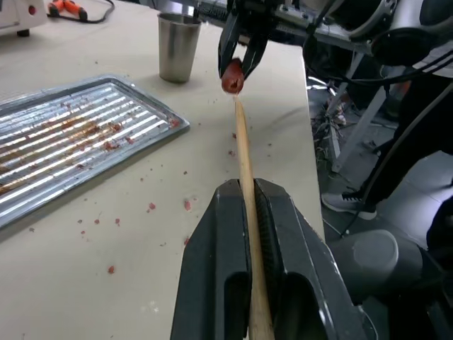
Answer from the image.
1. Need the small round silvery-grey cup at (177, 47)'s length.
0.099 m
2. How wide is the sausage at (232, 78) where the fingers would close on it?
0.020 m
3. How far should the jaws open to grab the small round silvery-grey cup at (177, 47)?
0.054 m
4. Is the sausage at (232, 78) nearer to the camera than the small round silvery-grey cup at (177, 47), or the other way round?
the sausage
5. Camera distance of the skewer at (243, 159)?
0.109 m
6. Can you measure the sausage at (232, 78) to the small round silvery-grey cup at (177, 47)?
0.199 m
